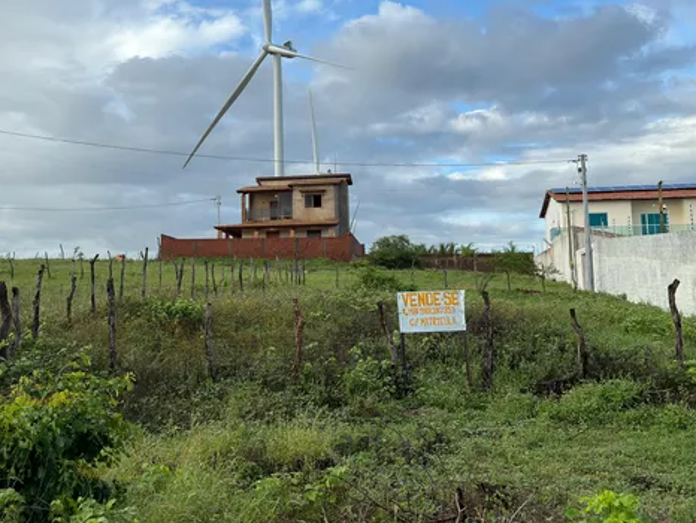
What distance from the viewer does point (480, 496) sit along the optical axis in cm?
678

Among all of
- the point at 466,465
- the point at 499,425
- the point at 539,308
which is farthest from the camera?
the point at 539,308

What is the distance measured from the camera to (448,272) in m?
40.4

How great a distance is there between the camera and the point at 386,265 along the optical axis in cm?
4111

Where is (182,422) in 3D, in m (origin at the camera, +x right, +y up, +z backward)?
(-2.33, -2.24, -11.89)

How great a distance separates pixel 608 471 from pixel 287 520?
4.09 m

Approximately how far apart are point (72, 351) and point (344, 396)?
4.90 metres

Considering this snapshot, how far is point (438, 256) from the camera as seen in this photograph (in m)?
43.6

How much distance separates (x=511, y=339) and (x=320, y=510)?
1047 cm

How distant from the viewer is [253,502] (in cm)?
611

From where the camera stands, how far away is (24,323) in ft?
53.0

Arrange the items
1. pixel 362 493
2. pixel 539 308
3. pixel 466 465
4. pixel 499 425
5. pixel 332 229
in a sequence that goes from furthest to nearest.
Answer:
pixel 332 229
pixel 539 308
pixel 499 425
pixel 466 465
pixel 362 493

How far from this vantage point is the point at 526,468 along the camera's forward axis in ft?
29.0

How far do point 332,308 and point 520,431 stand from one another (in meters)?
8.04

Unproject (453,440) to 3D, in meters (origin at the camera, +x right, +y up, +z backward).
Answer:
(1.26, -2.13, -10.34)

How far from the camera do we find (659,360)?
14168 mm

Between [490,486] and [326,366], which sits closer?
[490,486]

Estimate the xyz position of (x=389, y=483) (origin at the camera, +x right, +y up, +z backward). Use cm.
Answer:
(35, -190, -741)

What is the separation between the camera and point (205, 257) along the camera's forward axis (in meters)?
41.8

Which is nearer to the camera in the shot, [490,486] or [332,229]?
[490,486]

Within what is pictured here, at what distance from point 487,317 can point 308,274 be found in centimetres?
2084

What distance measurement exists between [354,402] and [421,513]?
22.3 ft

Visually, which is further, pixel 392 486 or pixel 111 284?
pixel 111 284
